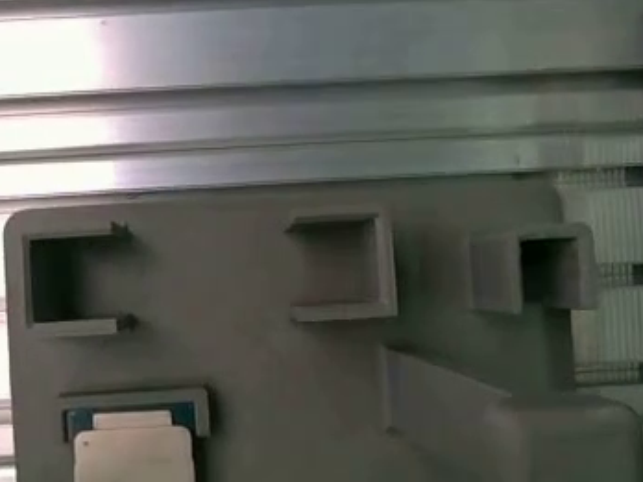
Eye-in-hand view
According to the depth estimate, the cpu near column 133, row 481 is 0.257 m from the camera.
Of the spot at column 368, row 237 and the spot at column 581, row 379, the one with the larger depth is the spot at column 581, row 379.
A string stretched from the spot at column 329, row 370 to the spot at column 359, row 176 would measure 0.077 m.
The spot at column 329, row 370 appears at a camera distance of 0.285 m.
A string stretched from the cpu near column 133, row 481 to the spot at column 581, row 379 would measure 0.181 m.
